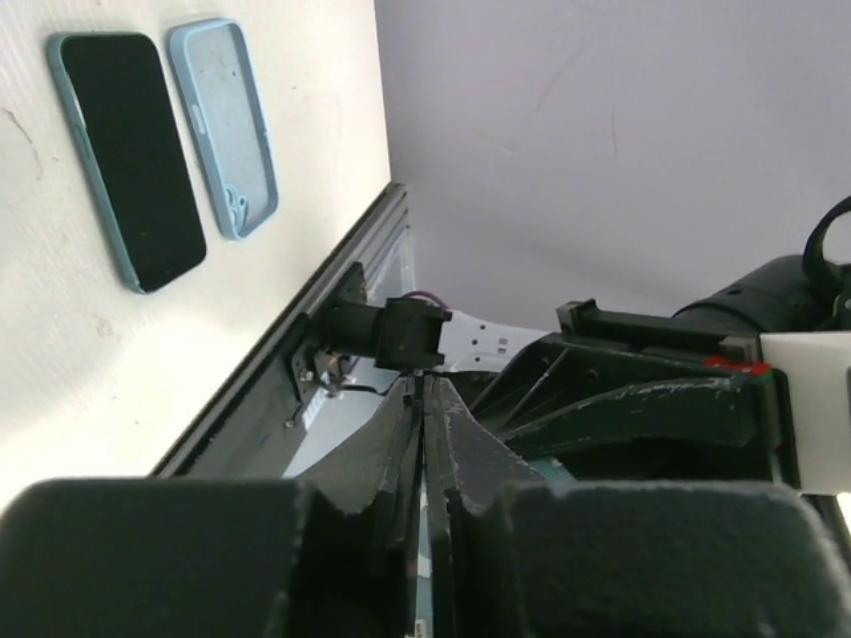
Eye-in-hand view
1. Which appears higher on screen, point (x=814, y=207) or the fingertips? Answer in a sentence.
In the picture, point (x=814, y=207) appears higher than the fingertips.
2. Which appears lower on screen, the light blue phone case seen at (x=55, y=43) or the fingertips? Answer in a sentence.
The fingertips are lower in the 2D image.
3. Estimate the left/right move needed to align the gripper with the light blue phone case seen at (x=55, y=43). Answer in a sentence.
That's 19.0 cm to the left.
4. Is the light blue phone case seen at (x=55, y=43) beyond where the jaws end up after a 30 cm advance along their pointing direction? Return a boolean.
False
